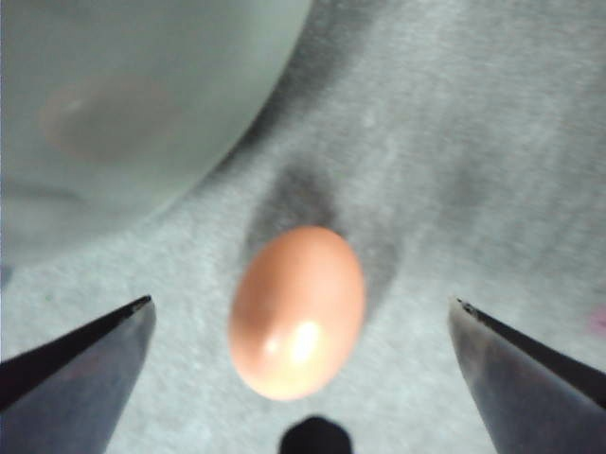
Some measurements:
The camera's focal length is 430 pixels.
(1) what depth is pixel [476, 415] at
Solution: Approx. 6.2 inches
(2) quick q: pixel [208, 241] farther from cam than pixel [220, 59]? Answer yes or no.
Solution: Yes
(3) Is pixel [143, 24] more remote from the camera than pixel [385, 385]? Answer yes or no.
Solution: No
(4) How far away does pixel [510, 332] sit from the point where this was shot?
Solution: Approx. 4.3 inches
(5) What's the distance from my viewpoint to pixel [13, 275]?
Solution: Approx. 7.4 inches
